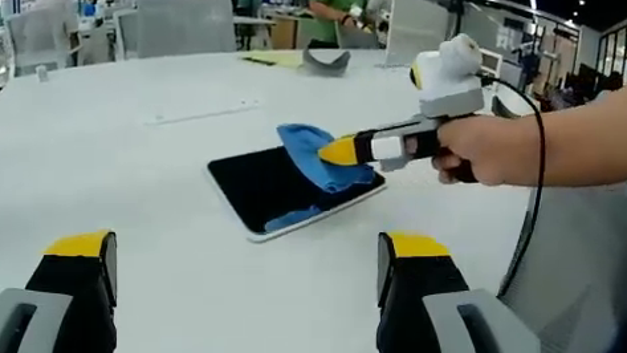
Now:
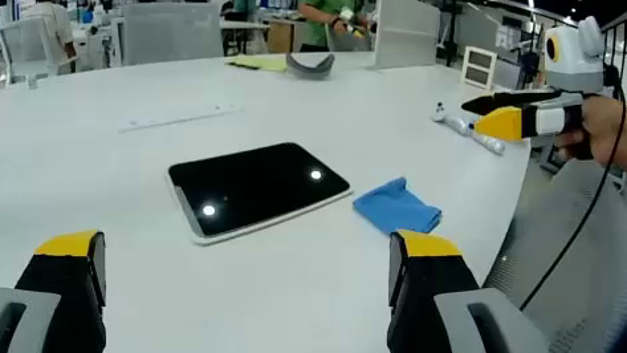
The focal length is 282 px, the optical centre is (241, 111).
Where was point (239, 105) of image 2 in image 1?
[261, 101]
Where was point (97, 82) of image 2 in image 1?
[109, 76]
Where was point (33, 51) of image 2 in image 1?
[42, 42]
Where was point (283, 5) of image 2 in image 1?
[284, 1]
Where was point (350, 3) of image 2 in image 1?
[359, 0]
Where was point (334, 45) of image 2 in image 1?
[343, 42]
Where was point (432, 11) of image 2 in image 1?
[441, 11]
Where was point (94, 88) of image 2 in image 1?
[106, 82]
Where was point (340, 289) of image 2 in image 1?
hidden
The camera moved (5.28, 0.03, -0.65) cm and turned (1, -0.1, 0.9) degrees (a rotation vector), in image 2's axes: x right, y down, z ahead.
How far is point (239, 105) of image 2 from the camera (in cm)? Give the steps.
In image 1: (261, 101)
Lens distortion: small
With the camera's turn undone = (261, 101) rotated by (-1, 0.1, -0.9) degrees = (261, 106)
Shift in x = 261 - 239 = 22 px
Pixels from centre = 261 - 241 = 20 px
Depth = (focal length * move right - pixels from centre * move ahead) / shift = (282 * 5.28 - 20 * (-0.65)) / 22 = (1488.96 - (-13)) / 22 = 1501.96 / 22 = 68.3 cm
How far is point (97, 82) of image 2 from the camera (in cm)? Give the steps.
In image 1: (109, 76)
Lens distortion: too large to triangulate
Depth: about 84.0 cm
